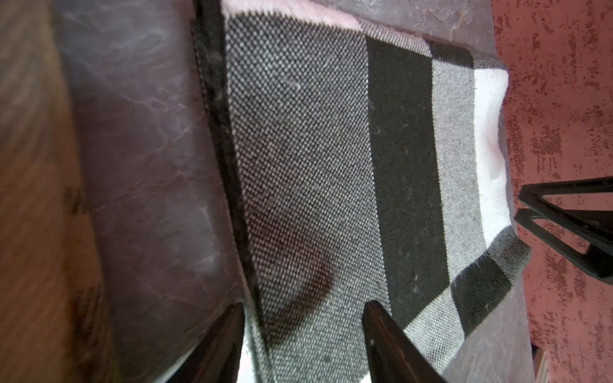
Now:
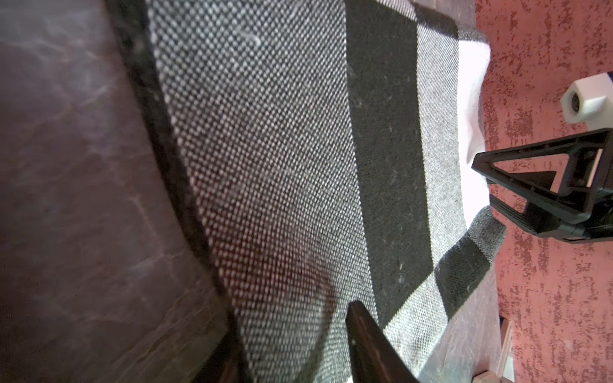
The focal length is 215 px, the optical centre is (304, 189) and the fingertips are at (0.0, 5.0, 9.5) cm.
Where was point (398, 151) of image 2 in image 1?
[414, 171]
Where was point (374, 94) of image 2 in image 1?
[391, 122]
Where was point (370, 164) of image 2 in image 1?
[387, 182]
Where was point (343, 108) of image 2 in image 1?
[364, 135]
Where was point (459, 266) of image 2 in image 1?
[477, 284]
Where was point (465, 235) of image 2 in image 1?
[485, 253]
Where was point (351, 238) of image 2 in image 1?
[369, 247]
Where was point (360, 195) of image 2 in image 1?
[377, 209]
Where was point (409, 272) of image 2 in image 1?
[424, 284]
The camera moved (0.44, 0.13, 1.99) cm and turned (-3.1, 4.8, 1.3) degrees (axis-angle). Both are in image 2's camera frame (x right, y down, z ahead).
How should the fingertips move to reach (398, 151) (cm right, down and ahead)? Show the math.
Match in image 1: (414, 171)
Lens distortion: small
Corrected for the turn = (414, 171) rotated by (3.1, -4.8, -1.3) degrees = (392, 158)
Disparity in y = 158 - 151 = 7 px, too small to triangulate
Estimated depth ≈ 13.3 cm
Right of the camera ≈ 5.8 cm
Down from the camera ≈ -2.2 cm
Offset = (right, down, depth) - fingertips = (5.8, -2.2, 13.3) - (0.0, 5.0, 9.5) = (5.8, -7.2, 3.8) cm
Would the fingertips close on that exact spot? no
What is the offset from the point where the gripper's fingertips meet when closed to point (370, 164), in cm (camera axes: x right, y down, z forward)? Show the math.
Match in image 1: (387, 182)
Lens distortion: small
Corrected for the turn = (387, 182) rotated by (3.1, -4.8, -1.3) degrees = (367, 169)
Disparity in y = 169 - 164 = 5 px, too small to triangulate
Estimated depth ≈ 11.4 cm
Right of the camera = (x - centre x) × depth / focal length = (370 - 304) × 11.4 / 215 = 3.5 cm
Down from the camera = (y - centre y) × depth / focal length = (164 - 189) × 11.4 / 215 = -1.3 cm
Offset = (right, down, depth) - fingertips = (3.5, -1.3, 11.4) - (0.0, 5.0, 9.5) = (3.5, -6.3, 1.9) cm
Would the fingertips close on that exact spot? no
